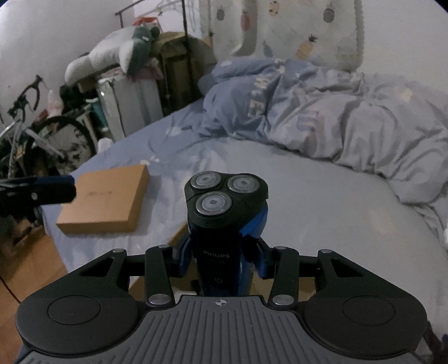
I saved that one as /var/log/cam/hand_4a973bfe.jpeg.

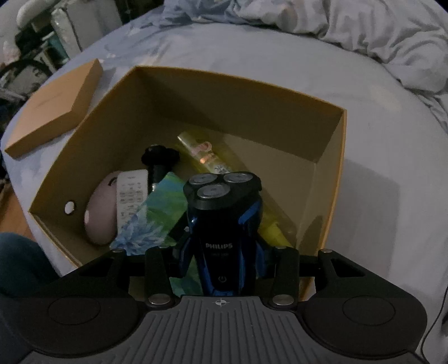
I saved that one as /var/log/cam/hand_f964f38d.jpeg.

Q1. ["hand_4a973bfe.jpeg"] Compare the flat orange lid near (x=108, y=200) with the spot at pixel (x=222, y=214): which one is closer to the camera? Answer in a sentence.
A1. The spot at pixel (x=222, y=214) is closest.

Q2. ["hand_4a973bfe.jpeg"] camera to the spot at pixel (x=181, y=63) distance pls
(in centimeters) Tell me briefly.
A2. 132.2 centimetres from the camera.

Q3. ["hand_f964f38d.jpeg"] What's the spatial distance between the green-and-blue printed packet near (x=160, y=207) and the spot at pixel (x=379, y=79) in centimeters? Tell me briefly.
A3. Around 62.1 centimetres, point to point.

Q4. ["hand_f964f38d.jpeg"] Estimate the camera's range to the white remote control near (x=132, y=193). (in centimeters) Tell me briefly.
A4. Depth: 25.6 centimetres.

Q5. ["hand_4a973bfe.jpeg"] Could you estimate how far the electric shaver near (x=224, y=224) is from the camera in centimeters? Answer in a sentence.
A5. I'd say 10.2 centimetres.

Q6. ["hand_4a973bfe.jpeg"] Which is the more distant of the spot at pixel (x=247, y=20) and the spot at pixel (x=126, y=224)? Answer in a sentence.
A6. I'd go with the spot at pixel (x=247, y=20).

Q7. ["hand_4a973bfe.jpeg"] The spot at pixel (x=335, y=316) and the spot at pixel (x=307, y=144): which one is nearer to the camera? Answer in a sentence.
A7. The spot at pixel (x=335, y=316) is closest.

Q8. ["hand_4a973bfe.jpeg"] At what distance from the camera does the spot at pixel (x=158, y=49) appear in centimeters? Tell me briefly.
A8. Looks like 116.3 centimetres.

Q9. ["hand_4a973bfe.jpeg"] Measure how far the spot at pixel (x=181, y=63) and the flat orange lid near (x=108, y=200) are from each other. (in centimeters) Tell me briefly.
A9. Around 119.7 centimetres, point to point.

